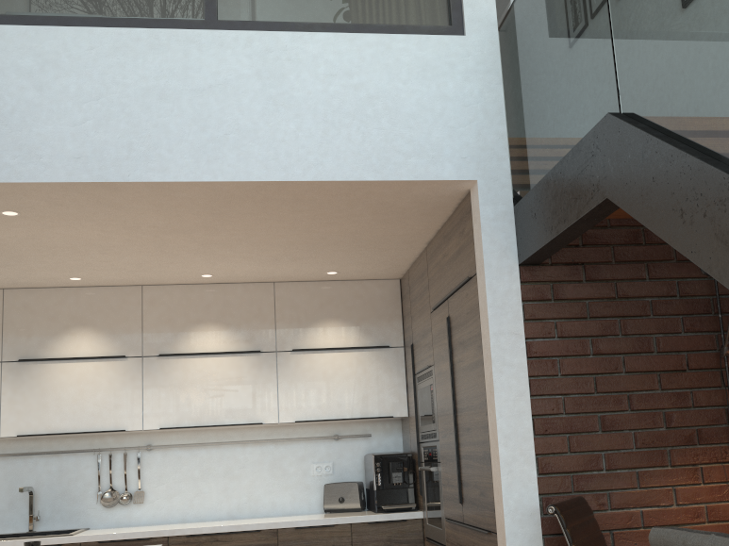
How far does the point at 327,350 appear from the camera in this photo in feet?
18.4

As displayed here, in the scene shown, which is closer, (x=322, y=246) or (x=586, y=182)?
(x=586, y=182)

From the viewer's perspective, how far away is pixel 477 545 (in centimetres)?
387

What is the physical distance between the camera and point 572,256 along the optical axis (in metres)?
3.74

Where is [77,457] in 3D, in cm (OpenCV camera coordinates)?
(-190, 123, 556)

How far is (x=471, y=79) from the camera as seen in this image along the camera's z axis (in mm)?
3861

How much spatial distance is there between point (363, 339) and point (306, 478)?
1.04m

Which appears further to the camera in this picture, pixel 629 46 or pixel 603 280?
pixel 603 280

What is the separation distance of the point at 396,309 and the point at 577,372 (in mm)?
2227

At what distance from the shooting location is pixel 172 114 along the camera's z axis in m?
3.65

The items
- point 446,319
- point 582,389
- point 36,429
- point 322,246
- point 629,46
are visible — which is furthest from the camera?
point 36,429

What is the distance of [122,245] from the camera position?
4.55 meters

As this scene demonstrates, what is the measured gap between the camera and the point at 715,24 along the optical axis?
85.7 inches

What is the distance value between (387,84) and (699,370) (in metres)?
1.91

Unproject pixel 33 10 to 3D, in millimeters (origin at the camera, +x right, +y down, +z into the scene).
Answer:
(-1436, -1137, 3722)

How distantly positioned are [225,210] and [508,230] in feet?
4.41

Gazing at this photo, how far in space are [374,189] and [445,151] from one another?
36 centimetres

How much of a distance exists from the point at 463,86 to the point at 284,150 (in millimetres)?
882

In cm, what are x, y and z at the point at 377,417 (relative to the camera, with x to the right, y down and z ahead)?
(9, 96, 553)

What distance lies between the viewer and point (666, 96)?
2440 millimetres

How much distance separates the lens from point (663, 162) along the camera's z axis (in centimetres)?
237

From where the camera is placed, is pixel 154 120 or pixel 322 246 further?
pixel 322 246

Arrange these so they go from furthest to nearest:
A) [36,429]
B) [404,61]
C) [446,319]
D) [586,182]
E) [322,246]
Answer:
1. [36,429]
2. [322,246]
3. [446,319]
4. [404,61]
5. [586,182]
